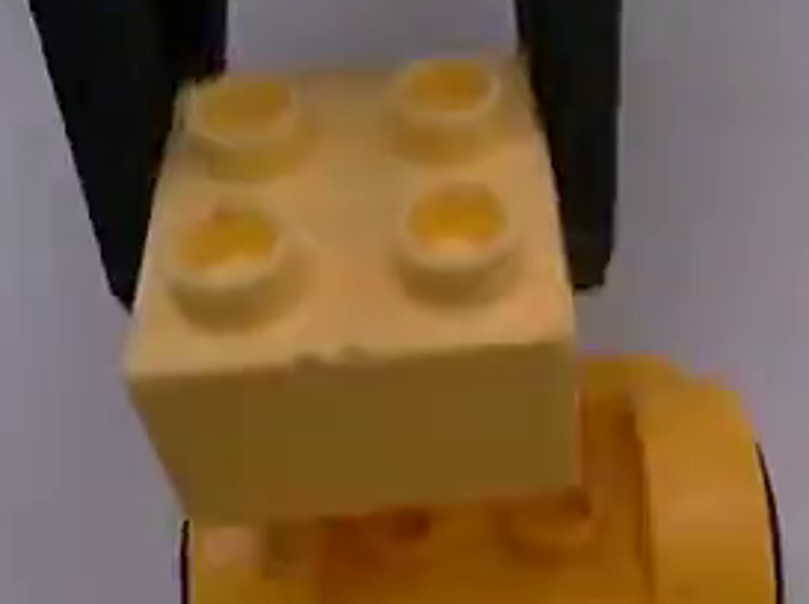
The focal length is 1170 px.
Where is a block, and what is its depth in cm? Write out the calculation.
Location: (354, 312)
Endpoints: (135, 309), (563, 272)
Span in the image = sqrt((563 - 135)^2 + (309 - 272)^2) = 430 px
Physical span: about 3.2 cm
Depth = focal length * physical span / span in the image = 1170 * 3.2 / 430 = 8.7 cm
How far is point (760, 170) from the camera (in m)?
0.195
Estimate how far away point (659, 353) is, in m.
0.169
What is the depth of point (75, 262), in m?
0.184
